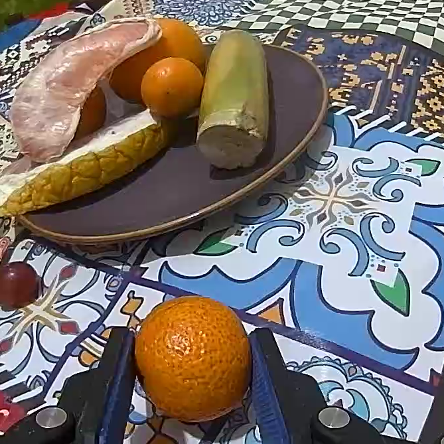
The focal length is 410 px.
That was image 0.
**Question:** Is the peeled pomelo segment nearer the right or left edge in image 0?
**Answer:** Left

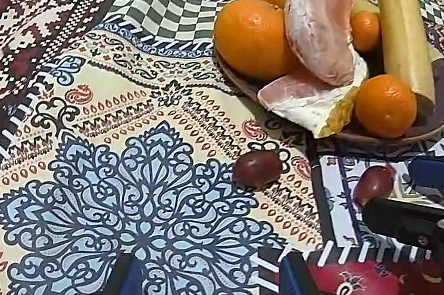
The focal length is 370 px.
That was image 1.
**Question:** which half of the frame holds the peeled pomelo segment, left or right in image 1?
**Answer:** Right

